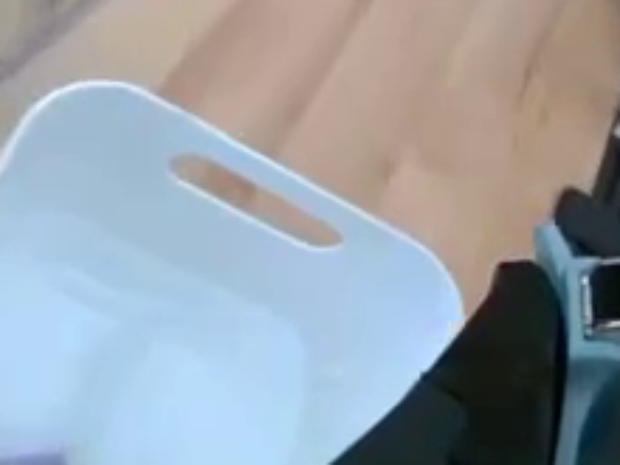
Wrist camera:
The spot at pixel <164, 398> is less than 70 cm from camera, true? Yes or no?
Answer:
Yes.
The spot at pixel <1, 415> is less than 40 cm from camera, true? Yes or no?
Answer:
Yes.
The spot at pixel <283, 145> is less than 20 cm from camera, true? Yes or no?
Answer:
No.
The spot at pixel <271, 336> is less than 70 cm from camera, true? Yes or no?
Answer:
Yes.
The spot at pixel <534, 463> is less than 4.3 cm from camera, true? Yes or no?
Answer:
No.
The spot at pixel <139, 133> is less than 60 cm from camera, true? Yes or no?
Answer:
Yes.
